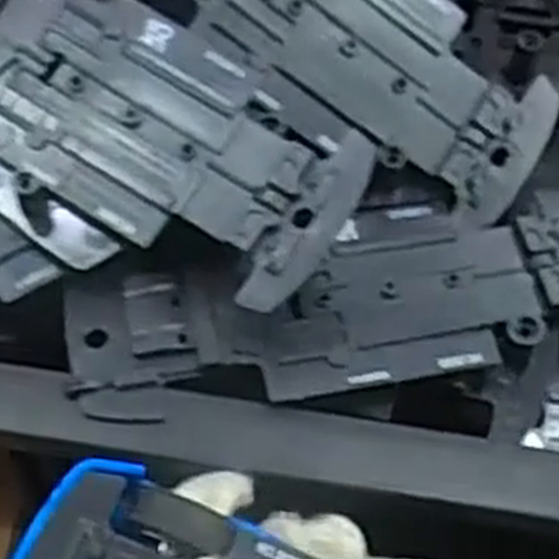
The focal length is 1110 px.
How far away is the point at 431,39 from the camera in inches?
10.95

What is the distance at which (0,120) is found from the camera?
0.854 ft

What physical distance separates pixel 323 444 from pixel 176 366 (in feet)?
0.12

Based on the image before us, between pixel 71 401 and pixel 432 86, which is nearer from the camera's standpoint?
pixel 71 401

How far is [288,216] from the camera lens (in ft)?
0.81

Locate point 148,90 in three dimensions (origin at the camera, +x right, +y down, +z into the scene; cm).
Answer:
(-3.0, -4.2, 26.0)

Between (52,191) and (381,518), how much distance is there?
5.70 inches

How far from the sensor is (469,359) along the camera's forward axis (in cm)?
25.0

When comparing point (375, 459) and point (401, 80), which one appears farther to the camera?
point (401, 80)

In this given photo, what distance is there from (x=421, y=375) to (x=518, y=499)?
35 millimetres

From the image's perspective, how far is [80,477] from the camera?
20.5 cm

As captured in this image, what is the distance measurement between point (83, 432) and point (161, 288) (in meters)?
0.04

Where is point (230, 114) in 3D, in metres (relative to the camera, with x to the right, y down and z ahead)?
(-0.011, -0.036, 0.257)

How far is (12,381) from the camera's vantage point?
0.813 ft

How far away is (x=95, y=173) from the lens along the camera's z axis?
10.06 inches

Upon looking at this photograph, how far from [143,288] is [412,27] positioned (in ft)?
0.30

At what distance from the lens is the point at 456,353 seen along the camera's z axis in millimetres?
252

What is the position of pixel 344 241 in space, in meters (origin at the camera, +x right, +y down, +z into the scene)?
(0.016, -0.009, 0.271)

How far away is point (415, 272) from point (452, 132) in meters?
0.04

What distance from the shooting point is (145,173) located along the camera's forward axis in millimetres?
254
